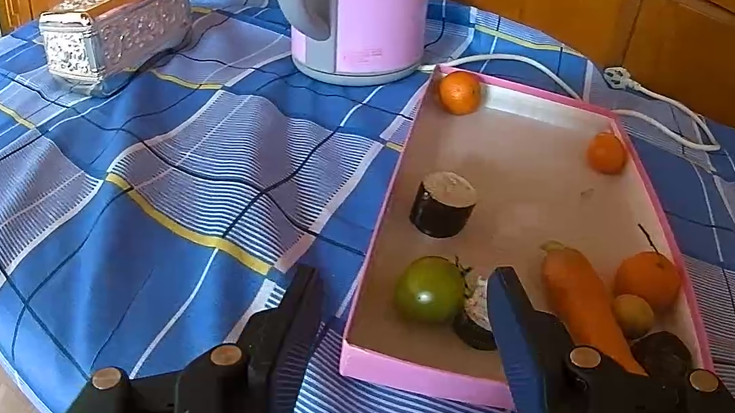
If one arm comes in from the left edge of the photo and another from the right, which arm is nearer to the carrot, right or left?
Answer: Right.
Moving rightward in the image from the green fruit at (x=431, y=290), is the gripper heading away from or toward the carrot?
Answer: Toward.
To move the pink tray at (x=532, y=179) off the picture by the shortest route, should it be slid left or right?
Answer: Right.
